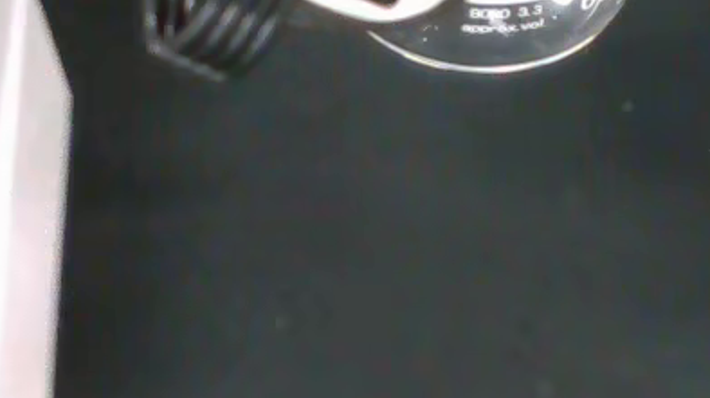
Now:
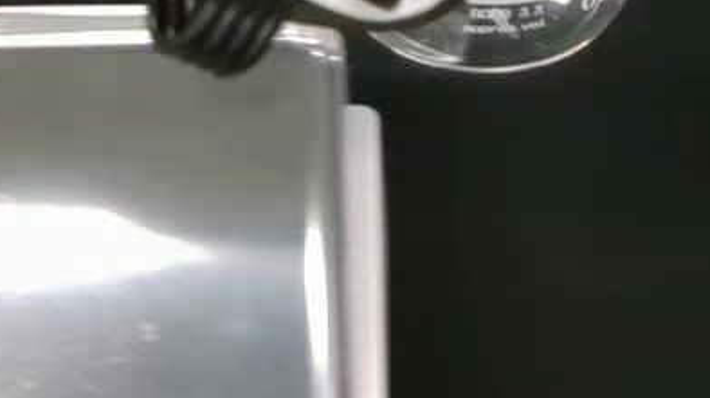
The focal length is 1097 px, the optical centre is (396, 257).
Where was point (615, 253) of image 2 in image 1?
[315, 126]
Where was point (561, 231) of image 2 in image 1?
[261, 107]
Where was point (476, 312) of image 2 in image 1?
[167, 188]
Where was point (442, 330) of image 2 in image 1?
[129, 207]
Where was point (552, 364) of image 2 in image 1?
[242, 236]
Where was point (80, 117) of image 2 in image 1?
out of view
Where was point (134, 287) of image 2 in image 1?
out of view
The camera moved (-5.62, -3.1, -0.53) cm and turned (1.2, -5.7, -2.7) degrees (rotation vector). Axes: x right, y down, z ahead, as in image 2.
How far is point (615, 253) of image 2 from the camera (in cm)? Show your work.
Match in image 1: (315, 126)
Lens distortion: small
Corrected for the turn = (315, 126) rotated by (-1.2, 5.7, 2.7) degrees = (430, 148)
Disparity in x = 430 - 615 = -185 px
Pixels from centre = 430 - 396 = 34 px
Depth = (focal length × move right - pixels from centre × move ahead) / disparity = (1097 × (-5.62) - 34 × (-0.53)) / (-185) = (-6165.14 - (-18.02)) / (-185) = -6147.12 / (-185) = 33.2 cm
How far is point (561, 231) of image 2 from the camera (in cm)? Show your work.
Match in image 1: (261, 107)
Lens distortion: small
Corrected for the turn = (261, 107) rotated by (-1.2, 5.7, 2.7) degrees = (378, 128)
Disparity in x = 378 - 561 = -183 px
Pixels from centre = 378 - 396 = -18 px
Depth = (focal length × move right - pixels from centre × move ahead) / disparity = (1097 × (-5.62) - (-18) × (-0.53)) / (-183) = (-6165.14 - 9.54) / (-183) = -6174.68 / (-183) = 33.7 cm
